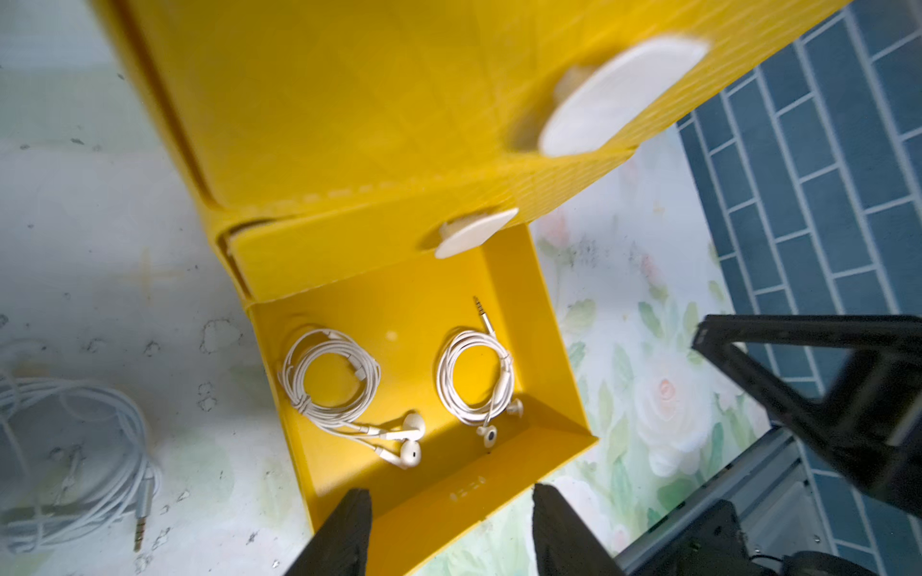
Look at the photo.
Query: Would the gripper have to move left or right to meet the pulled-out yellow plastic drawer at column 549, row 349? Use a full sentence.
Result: Compared with the jaws, the pulled-out yellow plastic drawer at column 549, row 349 is off to the right.
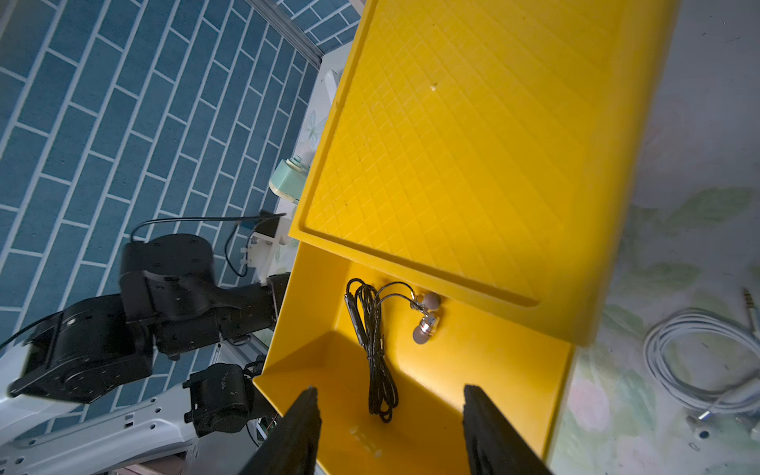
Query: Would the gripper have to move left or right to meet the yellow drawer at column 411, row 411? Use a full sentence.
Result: Compared with the jaws, the yellow drawer at column 411, row 411 is off to the right.
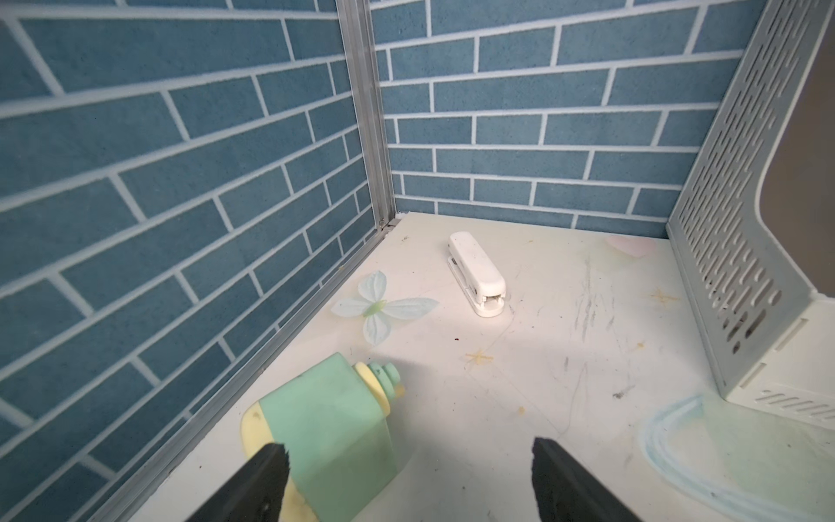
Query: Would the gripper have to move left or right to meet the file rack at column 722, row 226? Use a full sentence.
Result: Compared with the jaws, the file rack at column 722, row 226 is off to the right.
